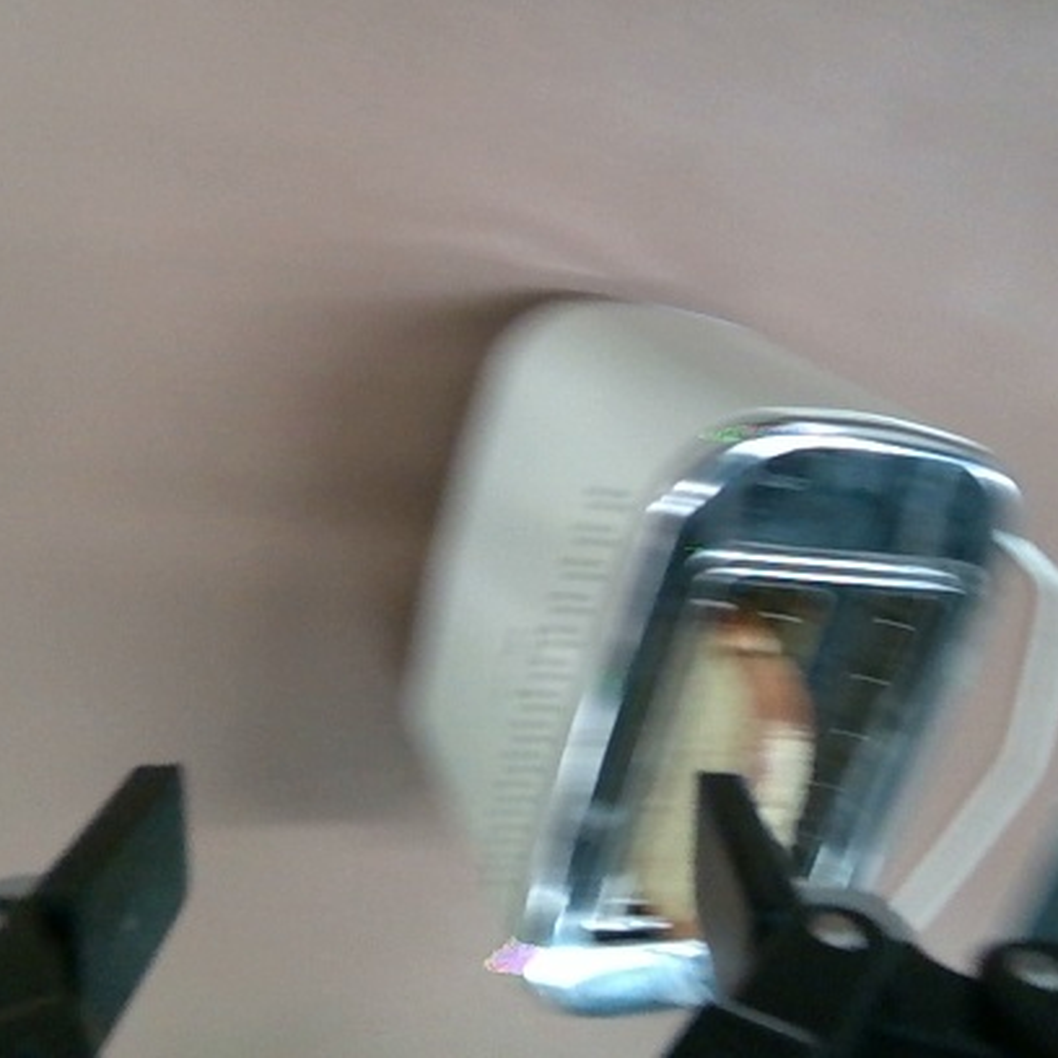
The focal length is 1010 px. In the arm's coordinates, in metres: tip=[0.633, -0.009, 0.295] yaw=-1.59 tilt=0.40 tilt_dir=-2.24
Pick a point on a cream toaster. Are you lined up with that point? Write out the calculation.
Cream toaster: at (574, 589)
Going straight down, the gripper lands at: (258, 352)
Gap right in the image ≈ 0.089 m
Gap up in the image ≈ -0.060 m
Image right, in the arm's axes = (cos(yaw), sin(yaw)) = (cos(-1.59), sin(-1.59)) = (-0.019, -1.000)
Image up, in the arm's axes = (-sin(yaw), cos(yaw)) = (1.000, -0.019)
Move = gap right * image right + gap up * image up = 0.089 * (-0.019, -1.000) + (-0.060) * (1.000, -0.019) = (-0.062, -0.088) m
New position = tip + move = (0.633, -0.009) + (-0.062, -0.088) = (0.571, -0.097) m
Length of the move = sqrt((-0.062)^2 + (-0.088)^2) = 0.108 m
Lined up (within 0.02 m)? 0.108 >= 0.02, so no
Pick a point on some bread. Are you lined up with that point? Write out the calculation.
Bread: at (753, 724)
Going straight down, the gripper lands at: (258, 352)
Gap right in the image ≈ 0.129 m
Gap up in the image ≈ -0.088 m
Image right, in the arm's axes = (cos(yaw), sin(yaw)) = (cos(-1.59), sin(-1.59)) = (-0.019, -1.000)
Image up, in the arm's axes = (-sin(yaw), cos(yaw)) = (1.000, -0.019)
Move = gap right * image right + gap up * image up = 0.129 * (-0.019, -1.000) + (-0.088) * (1.000, -0.019) = (-0.090, -0.127) m
New position = tip + move = (0.633, -0.009) + (-0.090, -0.127) = (0.543, -0.136) m
Length of the move = sqrt((-0.090)^2 + (-0.127)^2) = 0.156 m
Lined up (within 0.02 m)? 0.156 >= 0.02, so no
